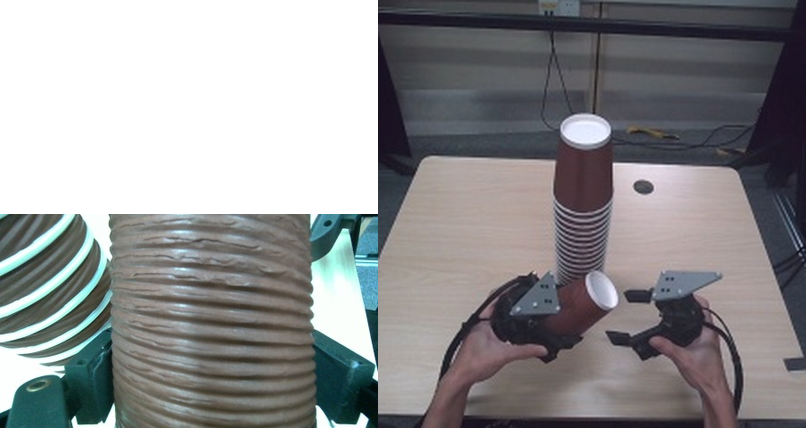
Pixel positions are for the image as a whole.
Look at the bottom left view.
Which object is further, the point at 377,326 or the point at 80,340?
the point at 377,326

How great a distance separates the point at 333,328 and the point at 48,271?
24.4cm

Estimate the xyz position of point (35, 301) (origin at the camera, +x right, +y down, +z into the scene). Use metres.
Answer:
(-0.071, -0.009, 0.089)

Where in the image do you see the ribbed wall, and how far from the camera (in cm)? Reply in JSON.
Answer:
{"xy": [209, 325], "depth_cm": 5.1}

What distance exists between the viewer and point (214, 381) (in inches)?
2.00

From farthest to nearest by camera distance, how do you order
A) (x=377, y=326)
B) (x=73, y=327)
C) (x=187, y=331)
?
(x=377, y=326) → (x=73, y=327) → (x=187, y=331)

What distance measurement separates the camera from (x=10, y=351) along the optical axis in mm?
108

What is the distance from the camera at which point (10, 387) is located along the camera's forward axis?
208mm

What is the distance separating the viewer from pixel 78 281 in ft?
0.331

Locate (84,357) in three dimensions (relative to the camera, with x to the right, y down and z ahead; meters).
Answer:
(-0.035, 0.012, 0.064)

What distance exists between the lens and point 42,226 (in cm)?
8.0

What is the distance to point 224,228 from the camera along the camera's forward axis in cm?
4.9

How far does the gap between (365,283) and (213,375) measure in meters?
1.111

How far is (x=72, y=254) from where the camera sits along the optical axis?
95 mm

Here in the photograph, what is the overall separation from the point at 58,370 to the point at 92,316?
0.048 meters

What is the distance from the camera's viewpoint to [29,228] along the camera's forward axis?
0.250 ft

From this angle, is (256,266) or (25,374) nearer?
(256,266)
